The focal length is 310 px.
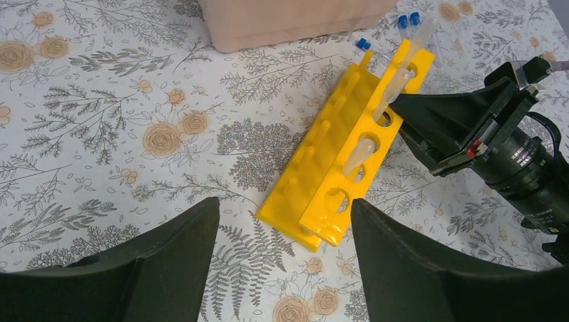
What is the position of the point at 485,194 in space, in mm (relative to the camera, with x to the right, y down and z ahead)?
(280, 46, 418)

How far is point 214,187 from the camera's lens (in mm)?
343

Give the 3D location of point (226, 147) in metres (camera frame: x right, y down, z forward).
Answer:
(-0.068, -0.016, 0.359)

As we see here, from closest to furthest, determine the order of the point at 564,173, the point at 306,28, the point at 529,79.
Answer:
the point at 564,173 → the point at 529,79 → the point at 306,28

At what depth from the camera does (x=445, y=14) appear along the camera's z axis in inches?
19.88

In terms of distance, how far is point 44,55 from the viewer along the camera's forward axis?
13.59 inches

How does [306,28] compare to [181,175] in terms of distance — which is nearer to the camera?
[181,175]

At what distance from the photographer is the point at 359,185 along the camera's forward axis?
0.892ft

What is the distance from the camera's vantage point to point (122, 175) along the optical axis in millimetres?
325

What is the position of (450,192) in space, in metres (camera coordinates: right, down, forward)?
(0.225, 0.043, 0.407)

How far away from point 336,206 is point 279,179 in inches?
3.46

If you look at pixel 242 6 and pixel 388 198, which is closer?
pixel 242 6

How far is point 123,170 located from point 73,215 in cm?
6.3

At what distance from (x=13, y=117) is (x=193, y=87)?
0.601 ft

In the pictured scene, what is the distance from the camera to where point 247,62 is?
0.397 metres

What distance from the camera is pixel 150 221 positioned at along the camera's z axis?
31.8 centimetres

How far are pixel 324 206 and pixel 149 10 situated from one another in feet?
1.091

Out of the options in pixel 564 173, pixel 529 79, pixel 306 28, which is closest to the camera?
pixel 564 173

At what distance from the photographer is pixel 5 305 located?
0.140 feet

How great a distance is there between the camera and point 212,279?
31.4 cm

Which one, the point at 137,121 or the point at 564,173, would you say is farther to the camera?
the point at 137,121

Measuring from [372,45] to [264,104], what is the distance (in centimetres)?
19.5

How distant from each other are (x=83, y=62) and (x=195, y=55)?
123mm
